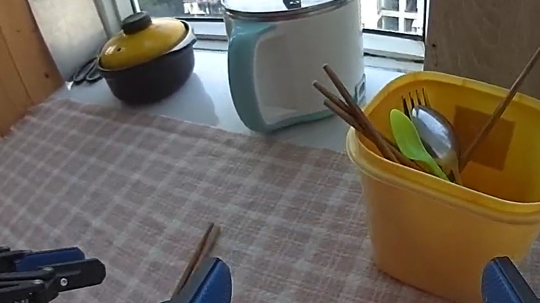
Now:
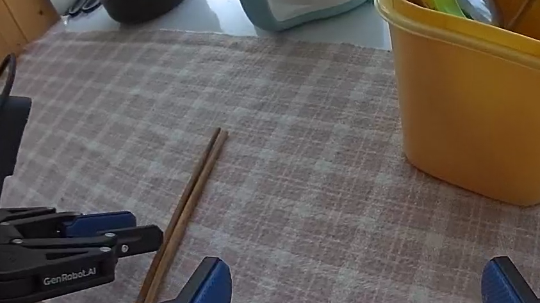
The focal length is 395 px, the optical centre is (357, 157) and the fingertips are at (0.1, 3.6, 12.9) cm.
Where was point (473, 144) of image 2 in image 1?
[428, 258]
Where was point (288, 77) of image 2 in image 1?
[275, 179]
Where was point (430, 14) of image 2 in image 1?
[386, 163]
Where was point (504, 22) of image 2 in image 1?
[460, 152]
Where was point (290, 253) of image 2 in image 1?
out of view
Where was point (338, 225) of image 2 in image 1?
out of view
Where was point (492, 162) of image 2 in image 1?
[445, 272]
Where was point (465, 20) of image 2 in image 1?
[416, 171]
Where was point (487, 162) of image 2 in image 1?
[440, 272]
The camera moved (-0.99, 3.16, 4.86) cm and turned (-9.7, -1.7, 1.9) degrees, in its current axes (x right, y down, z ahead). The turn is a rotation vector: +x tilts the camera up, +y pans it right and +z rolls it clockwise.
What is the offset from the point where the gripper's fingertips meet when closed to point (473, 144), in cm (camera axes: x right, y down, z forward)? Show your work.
Match in image 1: (428, 258)
Lens distortion: too large to triangulate
Depth: about 22.7 cm
Right of the camera: about 6.9 cm
Down from the camera: about -0.8 cm
From the fingertips = (right, down, depth) - fingertips = (6.9, -0.8, 22.7) - (0.1, 3.6, 12.9) = (6.8, -4.4, 9.8) cm
Is that point where the fingertips would close? no
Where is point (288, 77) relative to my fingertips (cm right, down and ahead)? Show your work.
Match in image 1: (275, 179)
Lens distortion: too large to triangulate
Depth: about 36.4 cm
Right of the camera: about -6.5 cm
Down from the camera: about -7.6 cm
From the fingertips = (right, down, depth) - fingertips = (-6.5, -7.6, 36.4) - (0.1, 3.6, 12.9) = (-6.6, -11.2, 23.5) cm
Is that point where the fingertips would close? no
